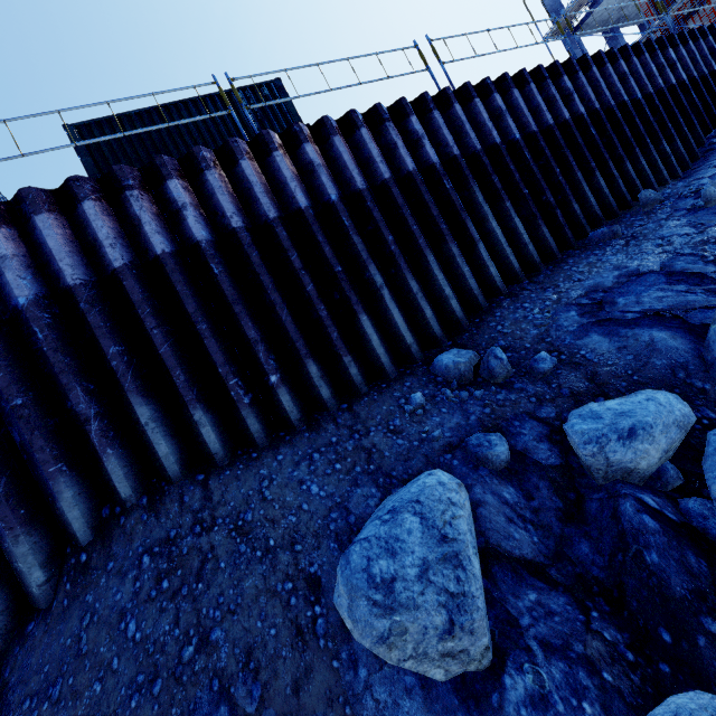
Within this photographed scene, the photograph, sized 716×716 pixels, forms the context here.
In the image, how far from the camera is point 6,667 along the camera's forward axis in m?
3.34

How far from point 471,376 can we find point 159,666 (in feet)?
13.6

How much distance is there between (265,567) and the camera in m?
3.25

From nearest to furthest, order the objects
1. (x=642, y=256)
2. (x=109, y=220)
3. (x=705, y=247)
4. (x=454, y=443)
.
(x=454, y=443)
(x=109, y=220)
(x=705, y=247)
(x=642, y=256)

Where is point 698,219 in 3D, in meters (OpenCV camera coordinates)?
(5.20, -2.11, 5.46)

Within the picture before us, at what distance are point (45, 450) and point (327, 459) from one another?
2985mm

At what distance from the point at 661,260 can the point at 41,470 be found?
824 centimetres

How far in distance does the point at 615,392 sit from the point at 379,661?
328cm

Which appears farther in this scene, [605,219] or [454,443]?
[605,219]

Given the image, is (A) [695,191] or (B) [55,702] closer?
(B) [55,702]

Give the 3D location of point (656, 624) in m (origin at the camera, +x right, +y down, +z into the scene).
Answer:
(1.93, 1.73, 2.32)

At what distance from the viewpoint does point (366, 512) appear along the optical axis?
3.47m

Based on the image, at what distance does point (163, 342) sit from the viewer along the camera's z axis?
14.1 feet

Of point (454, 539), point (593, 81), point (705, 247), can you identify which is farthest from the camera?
point (593, 81)

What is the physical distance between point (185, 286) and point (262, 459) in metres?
2.34

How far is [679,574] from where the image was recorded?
2.33m

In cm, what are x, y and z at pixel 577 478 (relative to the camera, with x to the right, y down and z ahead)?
(197, 108, 321)

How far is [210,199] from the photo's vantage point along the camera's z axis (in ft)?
15.9

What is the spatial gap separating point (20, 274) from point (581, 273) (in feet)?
24.7

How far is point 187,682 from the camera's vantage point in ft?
9.07

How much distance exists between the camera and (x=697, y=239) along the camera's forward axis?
513 cm

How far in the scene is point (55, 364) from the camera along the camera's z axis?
394 cm

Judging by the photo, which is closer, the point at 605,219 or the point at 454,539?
the point at 454,539
